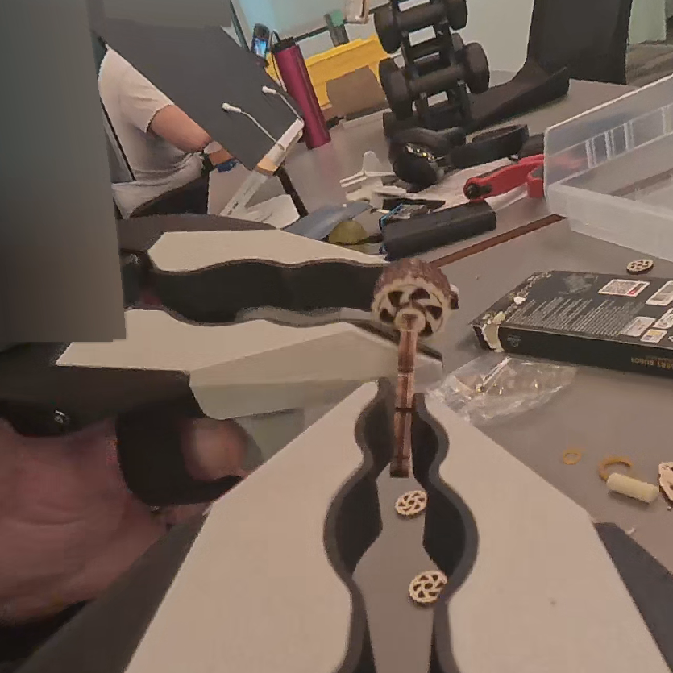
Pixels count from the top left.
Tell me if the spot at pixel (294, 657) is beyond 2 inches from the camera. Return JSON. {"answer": true}
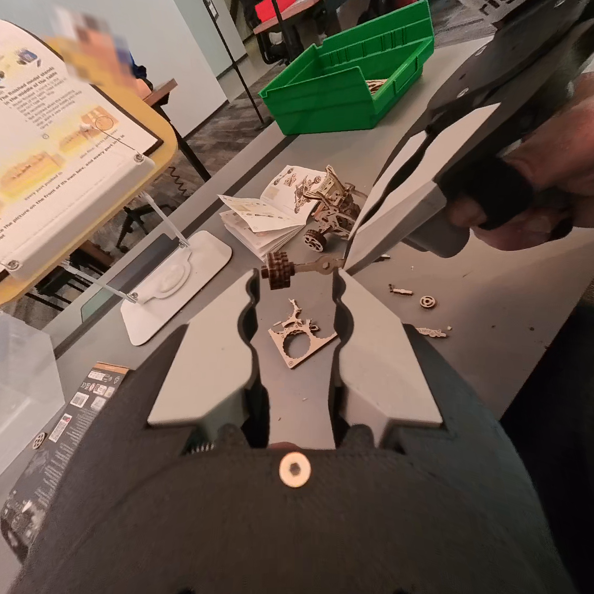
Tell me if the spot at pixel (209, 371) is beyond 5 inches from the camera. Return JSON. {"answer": false}
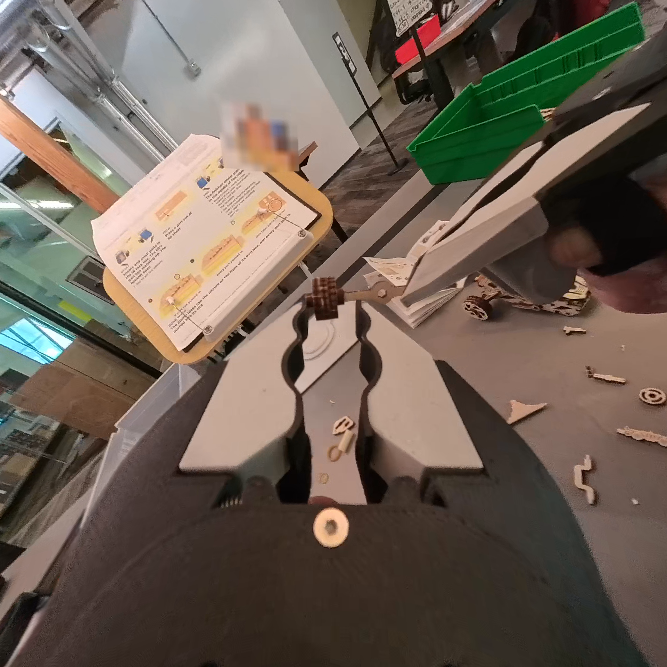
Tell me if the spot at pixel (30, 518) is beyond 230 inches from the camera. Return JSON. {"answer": false}
